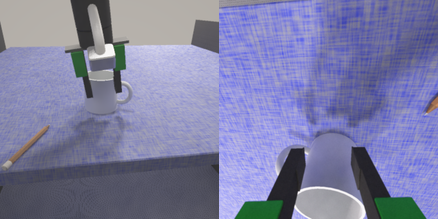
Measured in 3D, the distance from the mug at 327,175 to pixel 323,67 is 12.1 cm.
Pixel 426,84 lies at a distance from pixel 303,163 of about 16.0 cm.
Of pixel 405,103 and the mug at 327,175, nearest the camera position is the mug at 327,175.
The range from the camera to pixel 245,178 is 27.8 cm.
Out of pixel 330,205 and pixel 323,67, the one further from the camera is pixel 330,205.
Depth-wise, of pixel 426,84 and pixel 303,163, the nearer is pixel 303,163.
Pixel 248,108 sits 18.2 cm from the camera.
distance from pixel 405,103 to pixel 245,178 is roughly 36.6 cm
